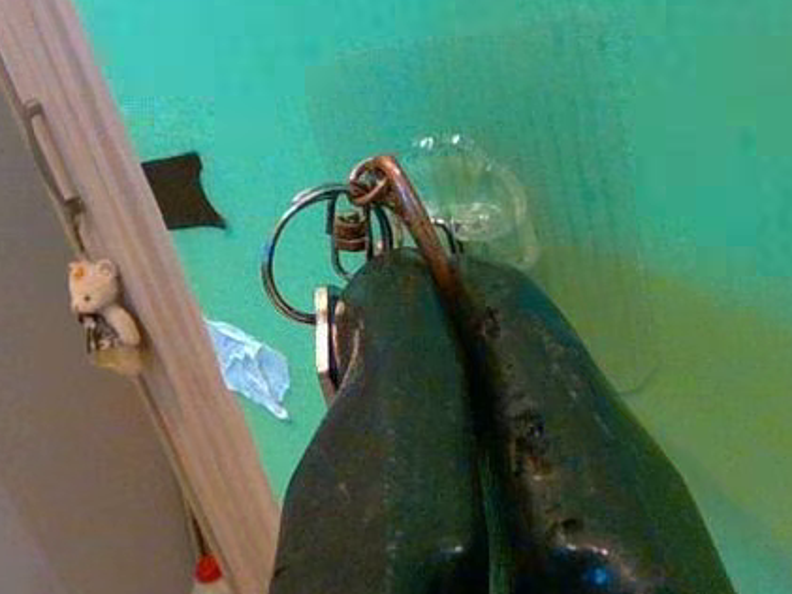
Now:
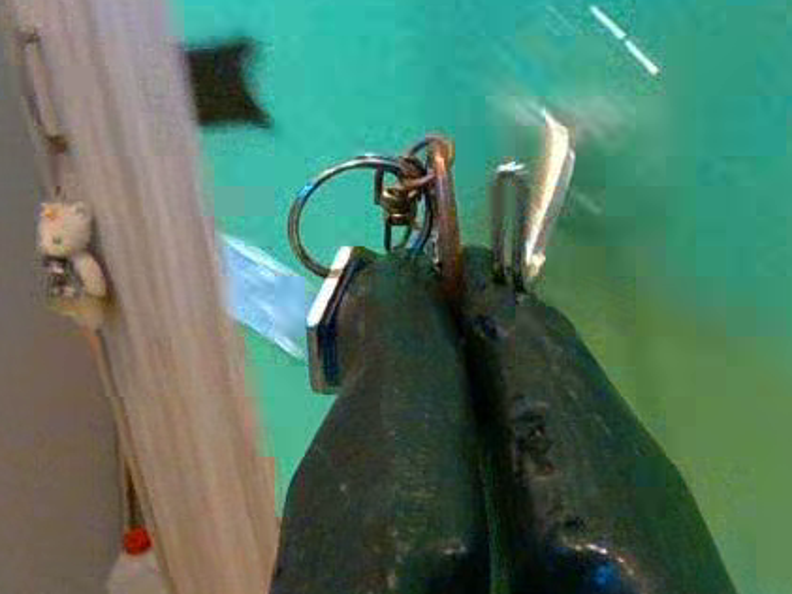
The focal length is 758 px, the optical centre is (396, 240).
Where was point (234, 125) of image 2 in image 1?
[194, 229]
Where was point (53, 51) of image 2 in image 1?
[57, 125]
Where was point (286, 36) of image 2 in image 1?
[224, 149]
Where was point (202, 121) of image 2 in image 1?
[167, 225]
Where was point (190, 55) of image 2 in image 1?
[149, 168]
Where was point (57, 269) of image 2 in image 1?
[91, 324]
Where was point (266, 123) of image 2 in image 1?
[221, 224]
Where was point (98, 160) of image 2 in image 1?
[113, 223]
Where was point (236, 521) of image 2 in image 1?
hidden
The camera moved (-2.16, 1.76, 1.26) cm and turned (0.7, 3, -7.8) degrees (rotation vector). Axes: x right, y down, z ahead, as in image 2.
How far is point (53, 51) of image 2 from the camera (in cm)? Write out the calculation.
Same point in image 1: (57, 125)
Lens distortion: small
Without the rotation = (57, 125) rotated by (-0.7, -3, 7.8) degrees = (28, 83)
Disparity in y = 83 − 51 = 32 px
Pixels from centre = 83 − 240 = -157 px
Depth = (focal length × move down − pixels from centre × move ahead) ÷ disparity = (758 × 1.76 − (-157) × 1.26) ÷ 32 = (1334.08 − (-197.82)) ÷ 32 = 1531.9 ÷ 32 = 47.9 cm
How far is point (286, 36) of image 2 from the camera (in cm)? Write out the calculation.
Same point in image 1: (224, 149)
Lens distortion: small
Without the rotation = (224, 149) rotated by (-0.7, -3, 7.8) degrees = (196, 132)
Disparity in y = 132 − 36 = 96 px
Pixels from centre = 132 − 240 = -108 px
Depth = (focal length × move down − pixels from centre × move ahead) ÷ disparity = (758 × 1.76 − (-108) × 1.26) ÷ 96 = (1334.08 − (-136.08)) ÷ 96 = 1470.16 ÷ 96 = 15.3 cm
